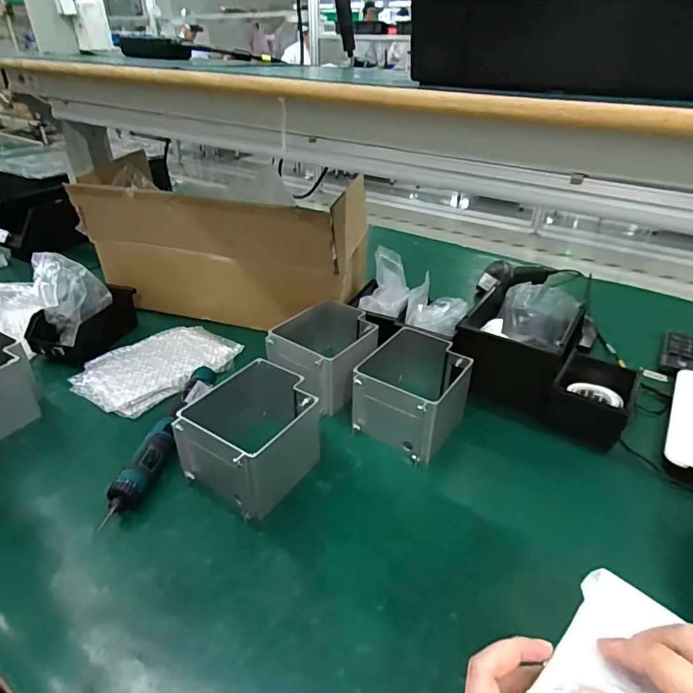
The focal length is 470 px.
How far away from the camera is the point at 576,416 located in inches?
26.46

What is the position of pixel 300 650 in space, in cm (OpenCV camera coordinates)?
(-4.3, 28.4, 44.3)

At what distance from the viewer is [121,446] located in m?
0.66

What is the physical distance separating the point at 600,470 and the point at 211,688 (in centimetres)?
51.9

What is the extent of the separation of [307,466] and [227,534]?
0.13 m

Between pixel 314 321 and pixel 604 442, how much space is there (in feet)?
1.56

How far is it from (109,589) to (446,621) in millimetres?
344

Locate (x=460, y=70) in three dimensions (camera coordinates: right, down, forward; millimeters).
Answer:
(105, -253, 432)

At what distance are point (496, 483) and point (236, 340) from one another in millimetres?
504

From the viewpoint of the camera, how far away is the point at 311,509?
580 mm

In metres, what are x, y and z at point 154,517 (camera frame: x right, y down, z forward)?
(-0.232, 0.206, 0.570)

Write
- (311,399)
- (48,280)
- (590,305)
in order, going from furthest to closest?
(590,305) > (48,280) > (311,399)

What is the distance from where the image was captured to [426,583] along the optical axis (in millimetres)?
499

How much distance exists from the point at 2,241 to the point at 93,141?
0.38 metres

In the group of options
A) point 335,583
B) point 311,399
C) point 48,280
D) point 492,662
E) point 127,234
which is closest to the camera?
point 492,662

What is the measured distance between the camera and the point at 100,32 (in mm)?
928

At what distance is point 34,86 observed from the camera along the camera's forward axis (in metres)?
0.85

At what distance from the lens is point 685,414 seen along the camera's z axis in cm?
68.6

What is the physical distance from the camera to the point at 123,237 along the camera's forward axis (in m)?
0.89

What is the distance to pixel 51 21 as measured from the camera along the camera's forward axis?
0.89 metres

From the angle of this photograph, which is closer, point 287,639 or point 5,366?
point 287,639

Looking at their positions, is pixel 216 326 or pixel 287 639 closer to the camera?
pixel 287 639

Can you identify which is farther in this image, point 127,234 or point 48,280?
point 127,234
